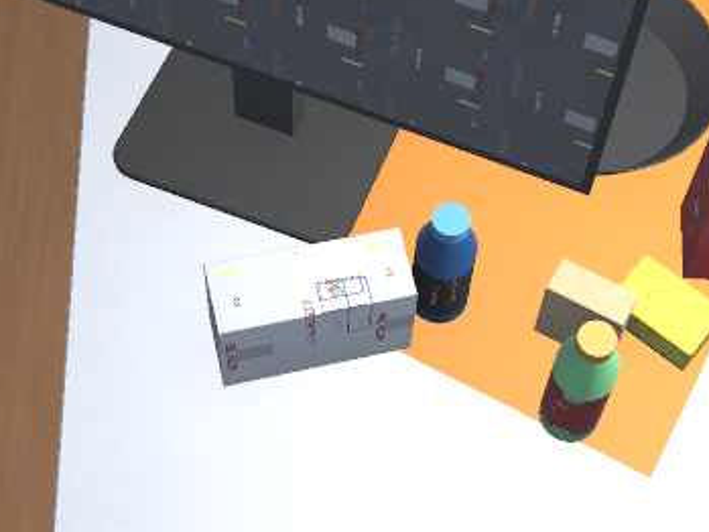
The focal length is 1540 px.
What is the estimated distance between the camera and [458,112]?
1.226 meters

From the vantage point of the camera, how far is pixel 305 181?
4.450 feet

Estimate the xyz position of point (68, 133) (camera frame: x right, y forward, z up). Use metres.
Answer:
(-0.382, 2.123, 0.180)

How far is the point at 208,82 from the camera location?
1402 mm

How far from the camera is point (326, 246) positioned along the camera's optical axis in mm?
1223

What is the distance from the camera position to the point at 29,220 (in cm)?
205.8

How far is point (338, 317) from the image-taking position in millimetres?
1210

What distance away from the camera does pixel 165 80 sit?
140.2 centimetres

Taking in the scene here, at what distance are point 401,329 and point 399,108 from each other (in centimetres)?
18.0

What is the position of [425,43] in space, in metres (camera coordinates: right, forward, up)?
(0.053, 1.165, 0.169)

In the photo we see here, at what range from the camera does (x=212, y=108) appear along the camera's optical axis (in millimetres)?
1389

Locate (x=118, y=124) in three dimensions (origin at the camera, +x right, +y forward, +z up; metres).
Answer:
(-0.207, 1.391, 0.125)

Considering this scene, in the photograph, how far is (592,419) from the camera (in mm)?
1220
